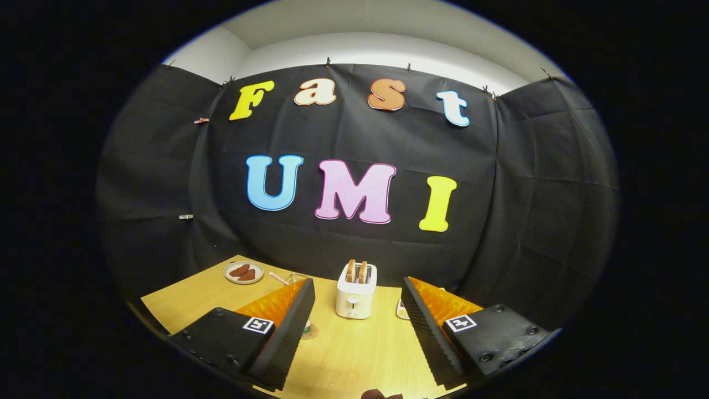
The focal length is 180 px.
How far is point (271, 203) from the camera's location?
84.7 centimetres

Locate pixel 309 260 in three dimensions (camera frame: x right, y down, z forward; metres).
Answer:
(-0.254, 0.318, 0.870)

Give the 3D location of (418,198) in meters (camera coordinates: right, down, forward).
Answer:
(0.278, -0.043, 0.825)

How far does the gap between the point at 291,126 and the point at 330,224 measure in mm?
615

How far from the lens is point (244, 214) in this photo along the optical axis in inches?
33.90

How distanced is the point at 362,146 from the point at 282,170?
415 mm

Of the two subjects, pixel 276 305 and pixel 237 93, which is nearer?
pixel 276 305

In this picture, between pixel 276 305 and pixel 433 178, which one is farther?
pixel 433 178

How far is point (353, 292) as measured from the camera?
48.4cm

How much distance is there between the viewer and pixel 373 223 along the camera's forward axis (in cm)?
84.0

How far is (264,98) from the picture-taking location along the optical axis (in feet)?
2.586

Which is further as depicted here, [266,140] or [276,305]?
[266,140]

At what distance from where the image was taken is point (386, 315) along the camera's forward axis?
0.550 metres

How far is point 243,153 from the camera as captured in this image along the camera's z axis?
82.6 cm

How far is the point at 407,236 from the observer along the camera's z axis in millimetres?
840

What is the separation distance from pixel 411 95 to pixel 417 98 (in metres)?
0.039

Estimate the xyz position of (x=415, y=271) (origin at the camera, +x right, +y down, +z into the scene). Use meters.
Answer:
(0.288, 0.385, 0.858)

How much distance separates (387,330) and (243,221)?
920mm

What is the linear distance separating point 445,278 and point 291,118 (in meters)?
1.301

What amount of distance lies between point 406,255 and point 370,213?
0.307 meters

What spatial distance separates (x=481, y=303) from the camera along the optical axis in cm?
76.6
